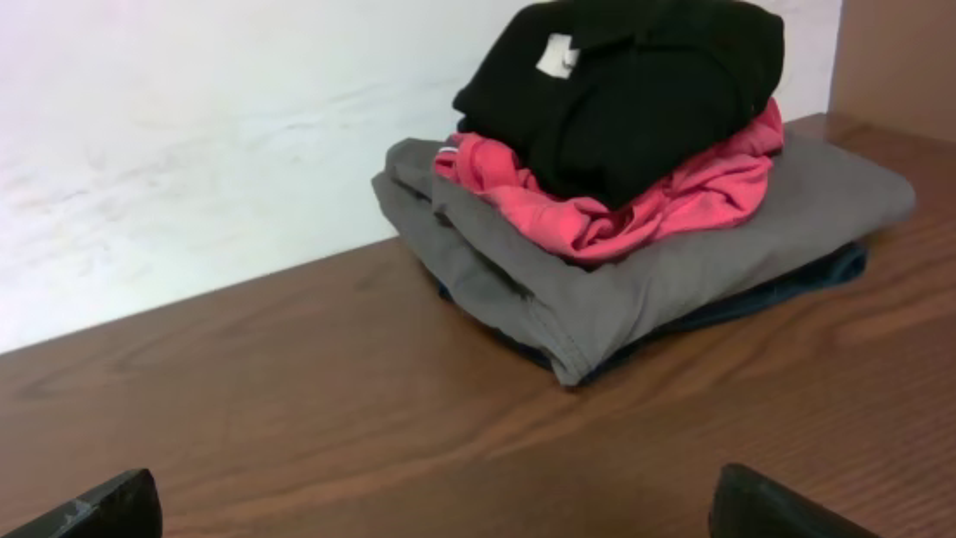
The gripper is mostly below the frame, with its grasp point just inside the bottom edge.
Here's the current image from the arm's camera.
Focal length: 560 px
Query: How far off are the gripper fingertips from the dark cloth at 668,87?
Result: around 313 mm
